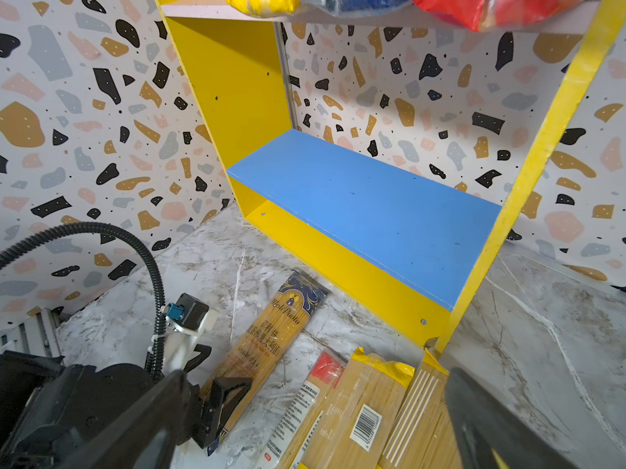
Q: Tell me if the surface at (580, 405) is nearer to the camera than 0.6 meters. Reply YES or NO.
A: YES
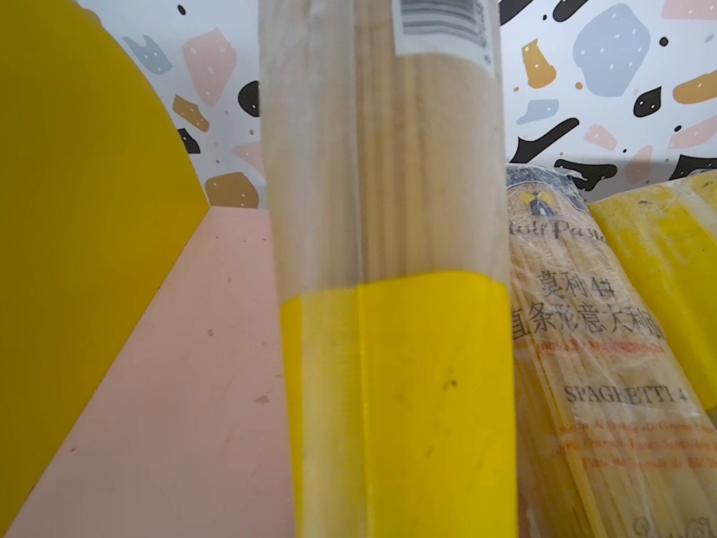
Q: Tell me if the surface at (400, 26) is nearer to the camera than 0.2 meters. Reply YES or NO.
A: YES
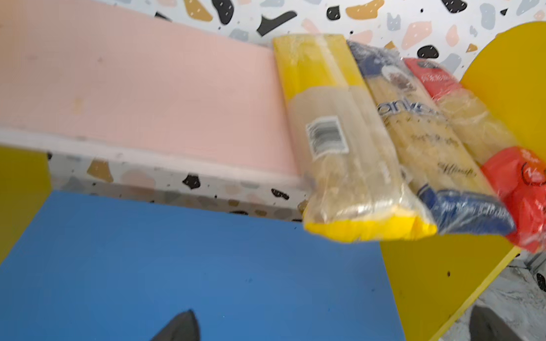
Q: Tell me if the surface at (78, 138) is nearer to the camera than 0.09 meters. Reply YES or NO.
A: NO
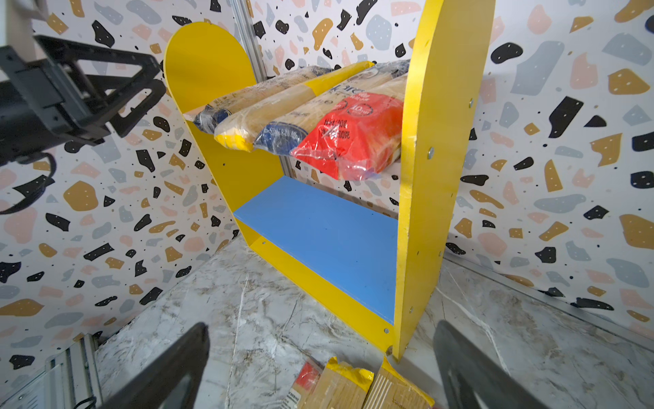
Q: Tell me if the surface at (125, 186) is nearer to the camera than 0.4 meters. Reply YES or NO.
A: NO
